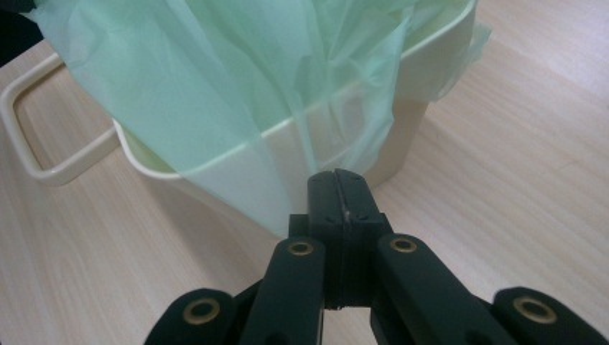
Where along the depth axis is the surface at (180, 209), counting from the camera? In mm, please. Close to 267mm.
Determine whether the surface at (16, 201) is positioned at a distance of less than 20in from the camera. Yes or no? Yes
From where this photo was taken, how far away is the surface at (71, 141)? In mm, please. Depth: 317mm.
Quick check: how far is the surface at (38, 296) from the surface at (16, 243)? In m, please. Around 0.060m.
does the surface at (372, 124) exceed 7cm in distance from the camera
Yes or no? Yes
